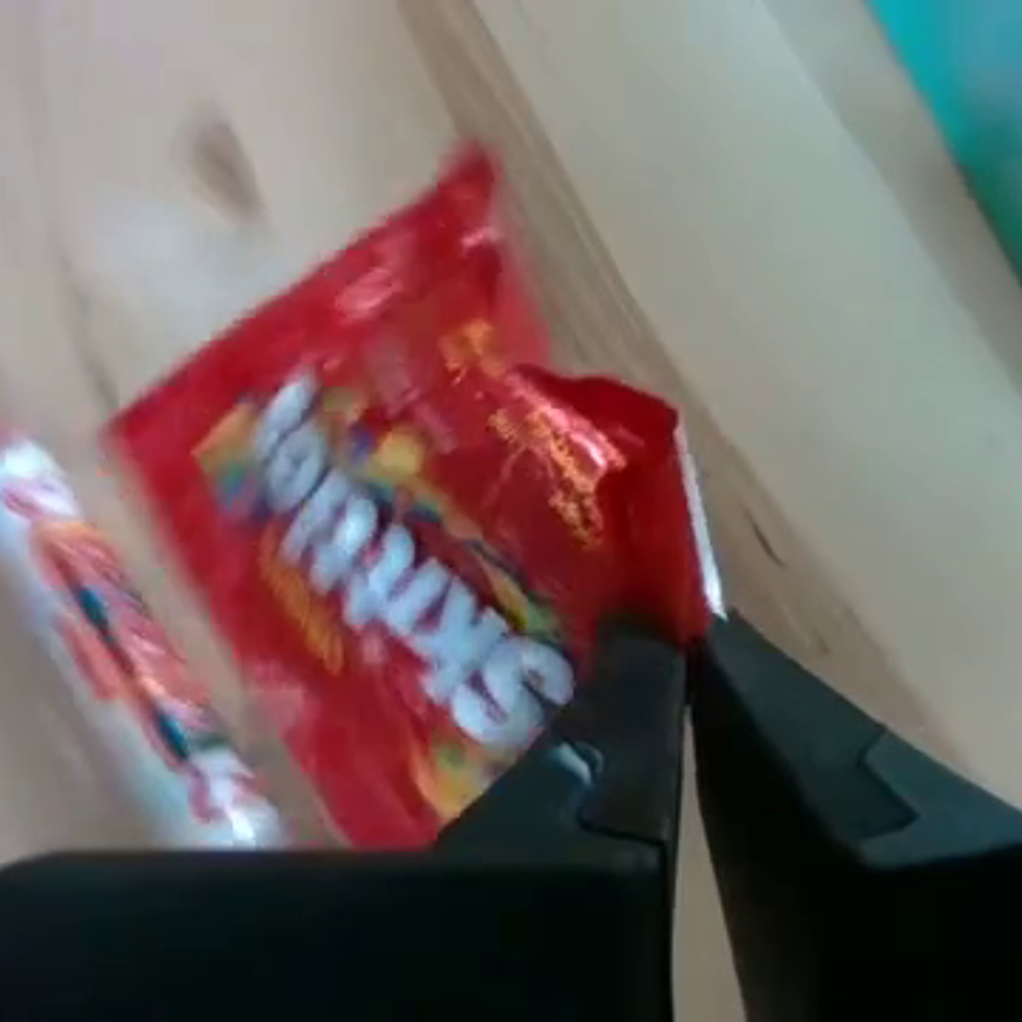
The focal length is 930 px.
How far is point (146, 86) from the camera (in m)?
0.150
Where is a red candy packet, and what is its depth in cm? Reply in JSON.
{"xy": [378, 580], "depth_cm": 11.8}
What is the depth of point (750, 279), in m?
0.142
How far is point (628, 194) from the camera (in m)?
0.146
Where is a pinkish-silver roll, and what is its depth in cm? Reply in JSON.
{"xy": [95, 640], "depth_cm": 12.1}
